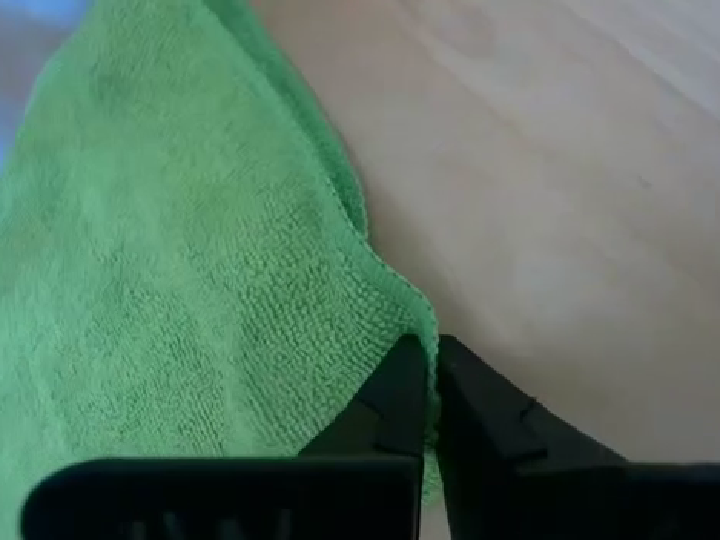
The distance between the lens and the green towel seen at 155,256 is 15.3 cm.
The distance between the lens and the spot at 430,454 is 9.4 cm.
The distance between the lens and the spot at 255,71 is 13.5 cm.
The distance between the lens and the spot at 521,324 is 9.0 cm.
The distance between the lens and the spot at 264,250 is 12.9 cm.
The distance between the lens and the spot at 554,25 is 8.8 cm.
